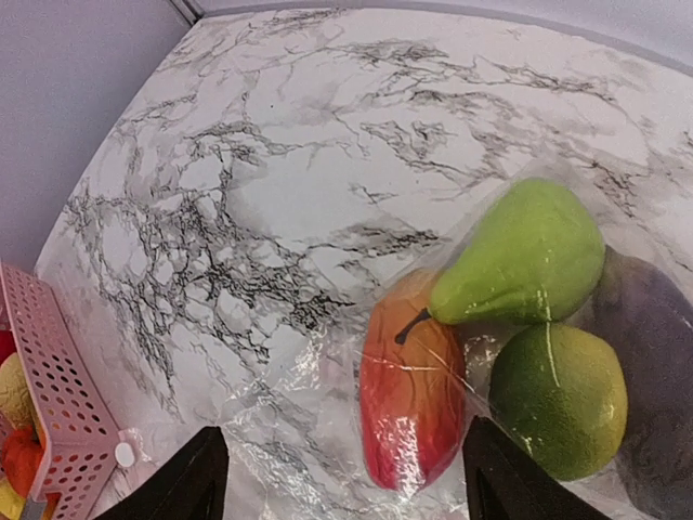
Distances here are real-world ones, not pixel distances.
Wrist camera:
The distance separating pixel (486, 454) and pixel (613, 236) is roughly 0.178 m.
As the crow flies, pixel (386, 501) to pixel (230, 160) is 0.294 m.
Comparing pixel (486, 454) with pixel (351, 111), the object at greater depth is pixel (351, 111).
The nearer to the camera, of pixel (230, 160) and pixel (613, 236), is pixel (613, 236).
The camera is separated from pixel (146, 245) by 0.326 m.
Measured in 3D, the distance from pixel (146, 245) to pixel (351, 111) is 0.225 m.
The z-distance from the camera to pixel (386, 501) is 0.180 m.
